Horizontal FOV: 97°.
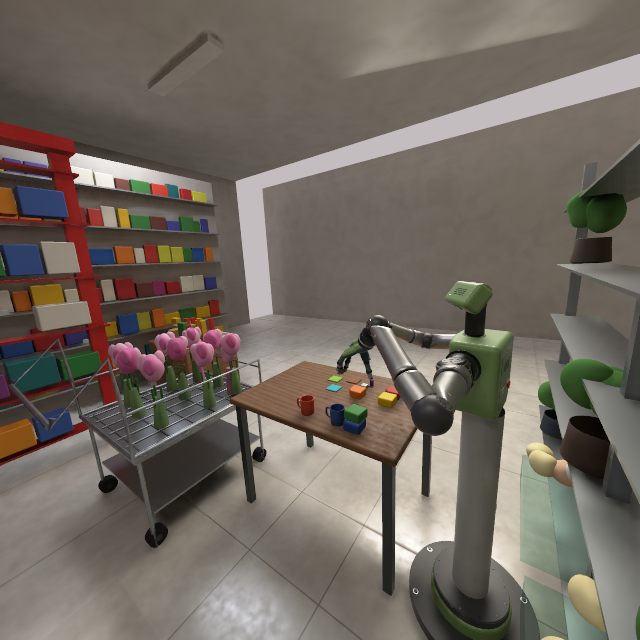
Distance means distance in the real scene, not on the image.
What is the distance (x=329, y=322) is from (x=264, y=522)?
598.7 centimetres

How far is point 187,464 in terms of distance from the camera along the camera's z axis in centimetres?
205.2

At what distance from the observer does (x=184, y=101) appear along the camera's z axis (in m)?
3.728

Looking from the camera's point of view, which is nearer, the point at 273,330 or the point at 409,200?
the point at 409,200

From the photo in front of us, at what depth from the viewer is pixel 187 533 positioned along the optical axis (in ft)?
5.811

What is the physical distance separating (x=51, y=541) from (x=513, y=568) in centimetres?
273.8

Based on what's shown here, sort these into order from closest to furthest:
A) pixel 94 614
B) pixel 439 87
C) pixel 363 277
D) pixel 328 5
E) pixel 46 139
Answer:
pixel 94 614 → pixel 46 139 → pixel 328 5 → pixel 439 87 → pixel 363 277

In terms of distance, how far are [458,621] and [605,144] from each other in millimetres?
6422

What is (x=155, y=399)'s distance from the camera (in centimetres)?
178.5

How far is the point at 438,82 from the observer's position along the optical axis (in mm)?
3595

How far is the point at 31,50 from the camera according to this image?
108.55 inches

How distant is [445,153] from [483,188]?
1.054 m

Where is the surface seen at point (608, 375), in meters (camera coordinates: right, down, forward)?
(1.261, 0.243, 1.221)

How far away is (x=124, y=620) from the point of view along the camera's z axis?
134.6 centimetres

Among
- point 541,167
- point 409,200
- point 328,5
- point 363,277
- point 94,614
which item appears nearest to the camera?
point 94,614

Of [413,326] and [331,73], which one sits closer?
[331,73]

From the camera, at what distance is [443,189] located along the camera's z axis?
5750 millimetres

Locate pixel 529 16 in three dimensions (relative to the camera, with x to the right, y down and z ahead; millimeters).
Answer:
(1989, -2882, 2653)

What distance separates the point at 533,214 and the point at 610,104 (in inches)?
66.54

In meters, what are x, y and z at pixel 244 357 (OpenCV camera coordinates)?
(-1.377, 0.684, 5.097)

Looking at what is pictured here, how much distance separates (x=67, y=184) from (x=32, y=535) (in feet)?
8.477

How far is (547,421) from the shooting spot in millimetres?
2305

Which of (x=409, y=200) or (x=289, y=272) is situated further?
(x=289, y=272)
